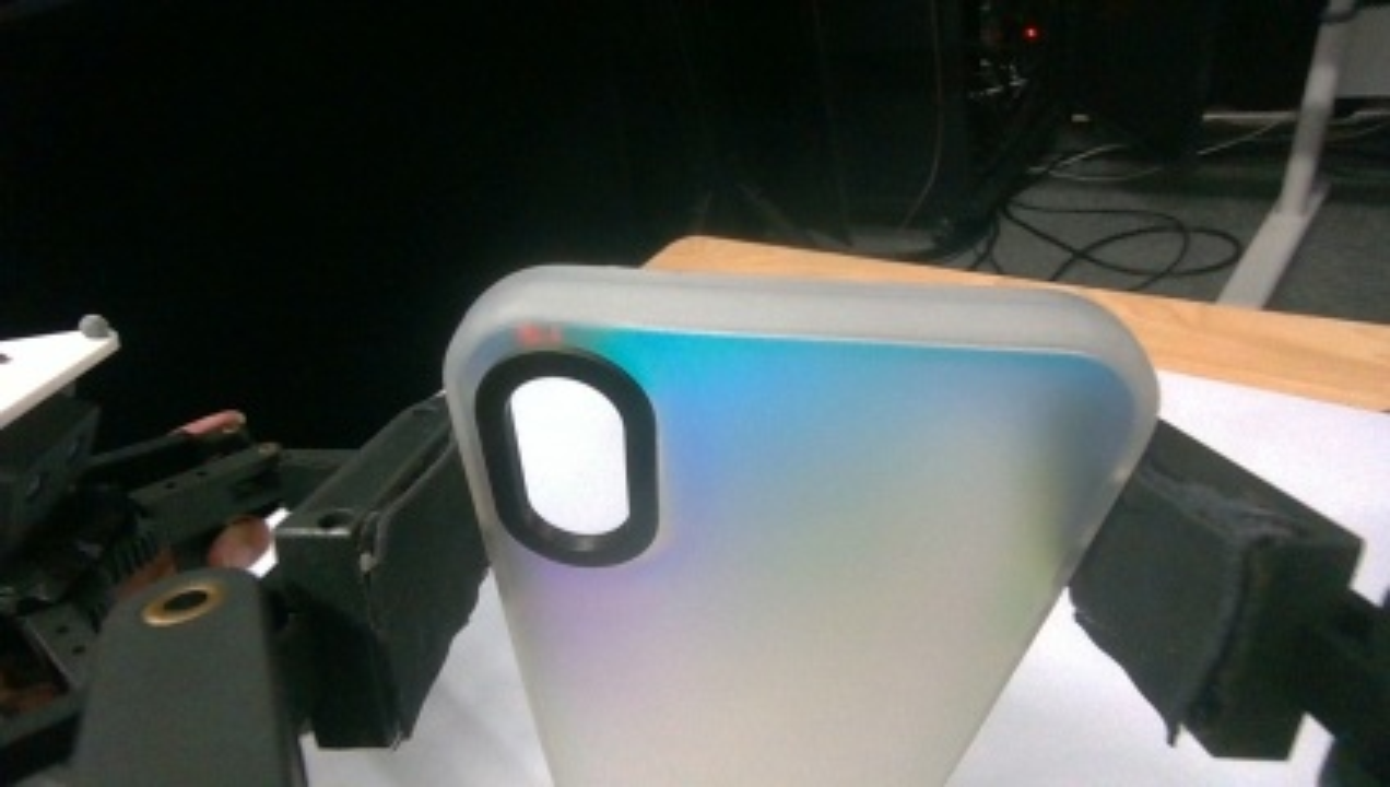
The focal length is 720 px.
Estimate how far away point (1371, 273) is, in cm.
126.7
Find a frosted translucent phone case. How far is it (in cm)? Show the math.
Pixel: (821, 542)
Endpoints: (480, 526), (1096, 526)
Apparent size = 1096 - 480 = 616 px
Real size: about 6.7 cm
Distance from the camera = focal length * real size / apparent size = 720 * 6.7 / 616 = 7.8 cm
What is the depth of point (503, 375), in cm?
6.9
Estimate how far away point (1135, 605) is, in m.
0.077
